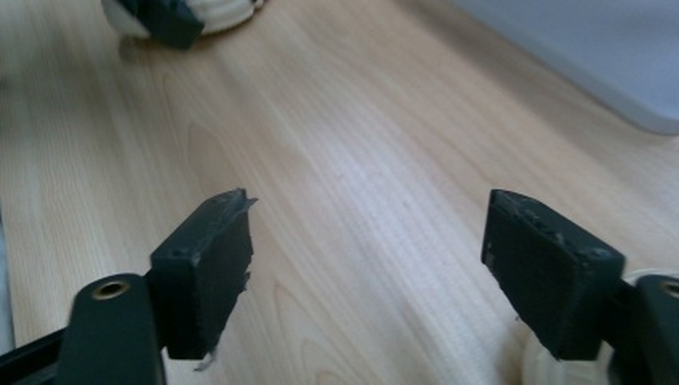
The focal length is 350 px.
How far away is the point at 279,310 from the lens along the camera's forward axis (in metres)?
0.171

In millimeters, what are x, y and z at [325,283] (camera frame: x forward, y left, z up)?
(175, 6, -46)

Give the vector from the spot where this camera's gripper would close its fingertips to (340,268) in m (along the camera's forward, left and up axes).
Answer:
(0.065, 0.008, -0.032)

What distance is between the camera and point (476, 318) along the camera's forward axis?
16.0 cm

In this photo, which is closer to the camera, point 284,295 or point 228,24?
point 284,295

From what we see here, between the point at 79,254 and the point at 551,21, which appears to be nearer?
the point at 79,254

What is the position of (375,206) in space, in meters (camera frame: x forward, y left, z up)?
(0.192, -0.020, -0.008)

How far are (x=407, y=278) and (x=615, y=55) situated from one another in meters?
0.192

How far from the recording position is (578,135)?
20.2cm

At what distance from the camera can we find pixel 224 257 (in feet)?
0.262

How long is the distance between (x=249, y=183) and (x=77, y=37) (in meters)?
0.226

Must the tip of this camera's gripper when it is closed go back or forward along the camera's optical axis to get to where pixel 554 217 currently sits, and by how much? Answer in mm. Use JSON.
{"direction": "back", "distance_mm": 32}

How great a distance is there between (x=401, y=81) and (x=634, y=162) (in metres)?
0.142

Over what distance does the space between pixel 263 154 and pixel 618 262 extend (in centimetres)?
18.4

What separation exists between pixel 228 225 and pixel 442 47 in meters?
0.222

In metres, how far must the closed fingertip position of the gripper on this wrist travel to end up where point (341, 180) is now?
0.091

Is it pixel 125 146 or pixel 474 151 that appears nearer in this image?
pixel 474 151

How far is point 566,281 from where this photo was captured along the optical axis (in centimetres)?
6.9

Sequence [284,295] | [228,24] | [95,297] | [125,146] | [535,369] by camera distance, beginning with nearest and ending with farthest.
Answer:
1. [95,297]
2. [535,369]
3. [284,295]
4. [125,146]
5. [228,24]

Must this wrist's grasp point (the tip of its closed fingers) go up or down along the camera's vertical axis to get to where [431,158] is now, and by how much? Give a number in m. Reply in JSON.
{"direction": "up", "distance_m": 0.026}

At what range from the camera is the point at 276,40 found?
10.47 inches

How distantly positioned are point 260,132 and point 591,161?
0.642ft

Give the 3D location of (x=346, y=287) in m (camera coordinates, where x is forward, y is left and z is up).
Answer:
(0.173, -0.004, -0.047)

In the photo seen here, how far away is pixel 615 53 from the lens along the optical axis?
21.5 cm

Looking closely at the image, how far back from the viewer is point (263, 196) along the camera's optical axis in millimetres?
202

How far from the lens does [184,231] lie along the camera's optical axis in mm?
76

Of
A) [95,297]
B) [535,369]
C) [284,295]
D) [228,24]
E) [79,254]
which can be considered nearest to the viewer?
[95,297]
